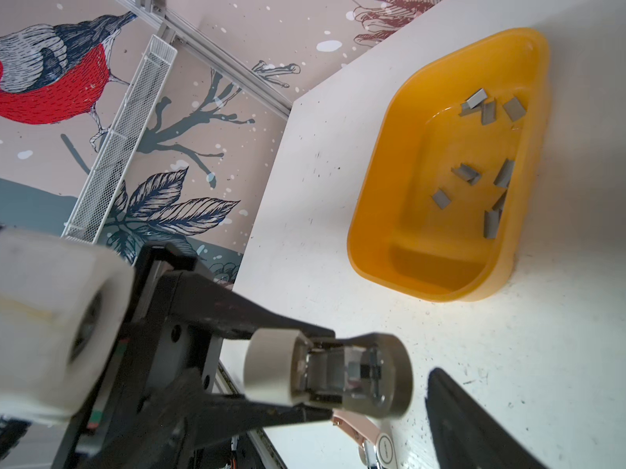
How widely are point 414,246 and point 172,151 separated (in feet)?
2.154

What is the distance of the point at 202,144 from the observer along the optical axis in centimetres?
73.0

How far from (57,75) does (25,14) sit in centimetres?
10.8

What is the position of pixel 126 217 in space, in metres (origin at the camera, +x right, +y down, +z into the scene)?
(-0.457, -0.039, 0.645)

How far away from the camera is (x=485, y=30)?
335 millimetres

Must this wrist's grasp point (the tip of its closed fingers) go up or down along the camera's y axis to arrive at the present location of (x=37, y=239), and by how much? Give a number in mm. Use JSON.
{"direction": "up", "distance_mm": 48}

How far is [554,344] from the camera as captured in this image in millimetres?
201

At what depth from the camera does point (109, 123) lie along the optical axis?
61.4 centimetres

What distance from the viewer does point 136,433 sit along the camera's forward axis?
0.065m

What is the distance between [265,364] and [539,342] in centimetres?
23.2

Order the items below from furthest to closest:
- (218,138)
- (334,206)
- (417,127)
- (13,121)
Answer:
1. (218,138)
2. (13,121)
3. (334,206)
4. (417,127)

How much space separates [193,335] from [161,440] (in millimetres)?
75

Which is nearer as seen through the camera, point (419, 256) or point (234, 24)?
point (419, 256)

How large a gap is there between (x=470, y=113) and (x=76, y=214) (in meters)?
0.731

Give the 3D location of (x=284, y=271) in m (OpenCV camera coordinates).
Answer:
(-0.057, 0.069, 0.539)

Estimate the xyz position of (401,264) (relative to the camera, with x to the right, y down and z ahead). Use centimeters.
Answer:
(10.8, 3.5, 32.3)

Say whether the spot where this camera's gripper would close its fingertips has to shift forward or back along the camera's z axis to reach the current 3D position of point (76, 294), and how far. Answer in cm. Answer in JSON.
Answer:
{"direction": "back", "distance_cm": 4.2}

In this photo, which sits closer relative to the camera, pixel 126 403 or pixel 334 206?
pixel 126 403

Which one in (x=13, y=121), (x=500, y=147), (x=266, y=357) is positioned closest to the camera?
(x=266, y=357)

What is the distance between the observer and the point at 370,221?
0.330 meters

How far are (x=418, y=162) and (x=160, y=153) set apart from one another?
0.634m

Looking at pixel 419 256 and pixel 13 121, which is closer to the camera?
pixel 419 256

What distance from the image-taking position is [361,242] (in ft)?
1.056

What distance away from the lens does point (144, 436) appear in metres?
0.065

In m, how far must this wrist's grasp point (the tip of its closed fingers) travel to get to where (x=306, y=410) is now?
0.029

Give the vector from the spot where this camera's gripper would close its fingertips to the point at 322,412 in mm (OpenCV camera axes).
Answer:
(5, 24, 22)

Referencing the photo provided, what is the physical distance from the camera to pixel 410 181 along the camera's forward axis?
1.141 ft
